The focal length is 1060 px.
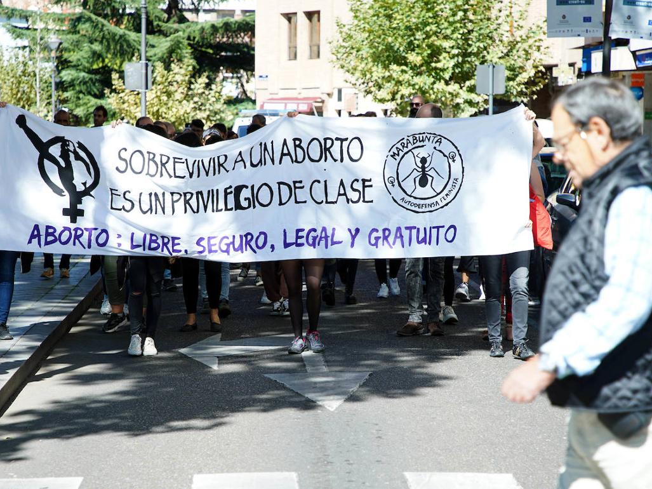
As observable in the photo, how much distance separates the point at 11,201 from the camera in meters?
8.22

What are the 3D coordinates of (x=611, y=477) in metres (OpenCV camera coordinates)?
(0.79, 0.65, 2.93)

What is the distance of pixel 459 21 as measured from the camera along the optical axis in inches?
1061

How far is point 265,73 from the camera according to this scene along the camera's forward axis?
50.9 metres

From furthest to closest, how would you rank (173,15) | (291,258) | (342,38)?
1. (173,15)
2. (342,38)
3. (291,258)

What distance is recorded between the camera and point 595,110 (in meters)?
2.88

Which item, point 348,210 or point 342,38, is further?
point 342,38

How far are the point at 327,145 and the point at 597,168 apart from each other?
5.69 metres

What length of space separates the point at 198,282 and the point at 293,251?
1603 mm

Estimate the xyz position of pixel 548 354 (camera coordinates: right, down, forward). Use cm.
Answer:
(59, 29, 280)

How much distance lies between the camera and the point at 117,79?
132ft

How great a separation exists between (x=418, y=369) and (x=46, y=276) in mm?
6086

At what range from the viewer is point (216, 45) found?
46919mm

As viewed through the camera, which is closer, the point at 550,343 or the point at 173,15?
the point at 550,343

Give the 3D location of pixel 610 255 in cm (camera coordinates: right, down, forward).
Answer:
(74, 3, 276)

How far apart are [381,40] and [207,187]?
65.1 ft

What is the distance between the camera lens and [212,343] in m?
8.87

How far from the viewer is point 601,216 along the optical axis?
282 cm

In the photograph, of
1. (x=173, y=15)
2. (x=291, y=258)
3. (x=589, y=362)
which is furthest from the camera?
(x=173, y=15)

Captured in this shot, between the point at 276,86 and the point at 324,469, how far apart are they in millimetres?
46530

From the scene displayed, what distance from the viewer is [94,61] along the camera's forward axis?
45589 mm

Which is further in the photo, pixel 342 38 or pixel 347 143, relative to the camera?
pixel 342 38

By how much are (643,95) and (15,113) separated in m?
19.5
